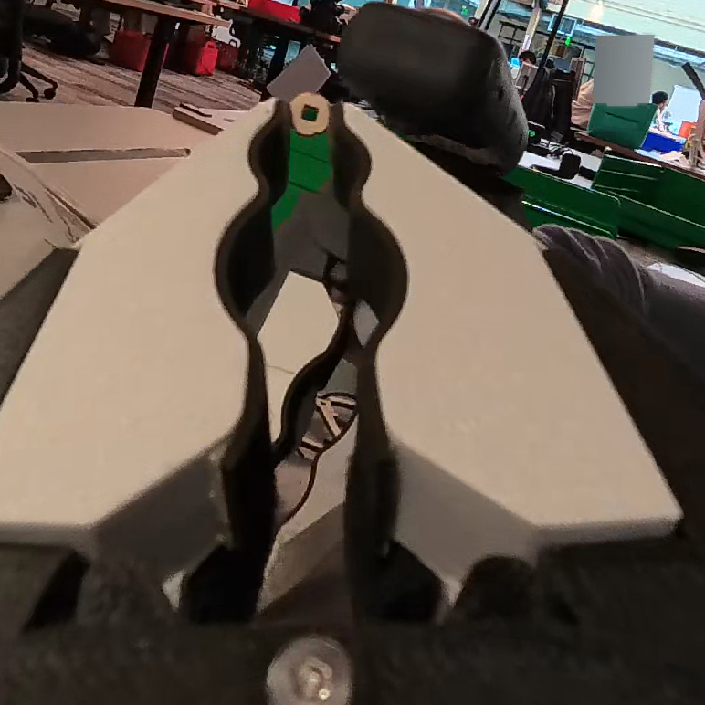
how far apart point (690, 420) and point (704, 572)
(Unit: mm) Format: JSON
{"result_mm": 16}

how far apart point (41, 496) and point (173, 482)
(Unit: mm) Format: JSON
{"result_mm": 12}

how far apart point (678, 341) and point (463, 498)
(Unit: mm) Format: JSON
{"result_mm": 293}

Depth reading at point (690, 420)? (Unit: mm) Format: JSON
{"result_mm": 79}

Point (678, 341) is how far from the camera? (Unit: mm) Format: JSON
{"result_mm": 334}

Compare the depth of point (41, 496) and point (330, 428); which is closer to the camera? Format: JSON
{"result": "point (41, 496)"}

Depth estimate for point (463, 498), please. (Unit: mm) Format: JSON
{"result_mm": 72}

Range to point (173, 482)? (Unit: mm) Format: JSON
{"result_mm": 71}

